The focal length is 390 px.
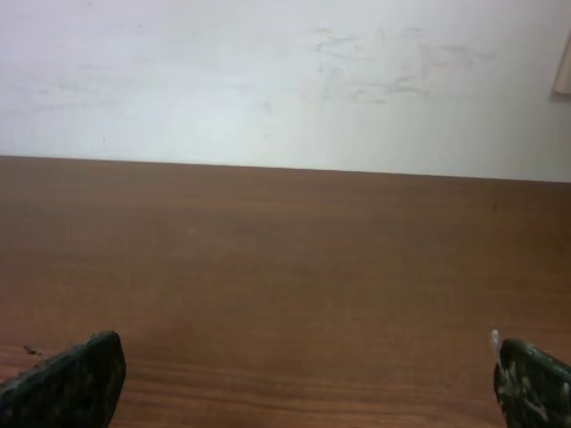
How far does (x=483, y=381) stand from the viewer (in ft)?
0.917

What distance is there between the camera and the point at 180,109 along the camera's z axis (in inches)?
23.83

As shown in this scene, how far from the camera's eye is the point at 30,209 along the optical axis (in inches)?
20.11

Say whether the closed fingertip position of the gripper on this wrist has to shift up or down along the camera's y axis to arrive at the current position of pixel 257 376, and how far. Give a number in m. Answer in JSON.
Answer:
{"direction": "down", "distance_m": 0.086}

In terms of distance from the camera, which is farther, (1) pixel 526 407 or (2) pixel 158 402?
(2) pixel 158 402

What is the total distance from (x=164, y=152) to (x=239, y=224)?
0.242 meters

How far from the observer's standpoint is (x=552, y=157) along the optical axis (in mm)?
576

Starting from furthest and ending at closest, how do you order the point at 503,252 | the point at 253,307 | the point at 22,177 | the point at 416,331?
the point at 22,177 > the point at 503,252 > the point at 253,307 > the point at 416,331

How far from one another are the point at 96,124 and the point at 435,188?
0.539m

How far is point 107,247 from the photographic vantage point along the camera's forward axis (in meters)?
0.438

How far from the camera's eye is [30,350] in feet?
1.036

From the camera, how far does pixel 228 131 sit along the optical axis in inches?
24.17

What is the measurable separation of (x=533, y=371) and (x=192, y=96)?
59.1 cm

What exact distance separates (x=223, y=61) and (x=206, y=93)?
0.179 ft

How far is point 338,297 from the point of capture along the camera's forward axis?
0.363 meters

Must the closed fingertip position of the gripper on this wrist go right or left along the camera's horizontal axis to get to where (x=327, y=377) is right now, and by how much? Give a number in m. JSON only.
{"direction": "right", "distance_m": 0.025}

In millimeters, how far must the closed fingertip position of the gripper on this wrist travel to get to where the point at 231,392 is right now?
210

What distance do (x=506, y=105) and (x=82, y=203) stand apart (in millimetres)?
612

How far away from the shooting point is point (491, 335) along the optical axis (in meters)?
0.317

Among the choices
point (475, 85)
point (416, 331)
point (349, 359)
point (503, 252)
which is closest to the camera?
point (349, 359)

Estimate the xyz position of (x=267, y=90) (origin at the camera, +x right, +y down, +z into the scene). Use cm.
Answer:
(-2.6, -18.3, 57.8)

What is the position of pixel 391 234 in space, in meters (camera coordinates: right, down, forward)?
(0.129, 0.025, 0.456)

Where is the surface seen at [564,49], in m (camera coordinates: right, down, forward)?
(0.387, -0.229, 0.503)

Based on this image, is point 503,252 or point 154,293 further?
point 503,252

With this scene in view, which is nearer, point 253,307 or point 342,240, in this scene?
point 253,307

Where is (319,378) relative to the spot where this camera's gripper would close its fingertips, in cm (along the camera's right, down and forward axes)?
(1.9, 8.8, 19.2)

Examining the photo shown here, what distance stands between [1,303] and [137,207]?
0.189 metres
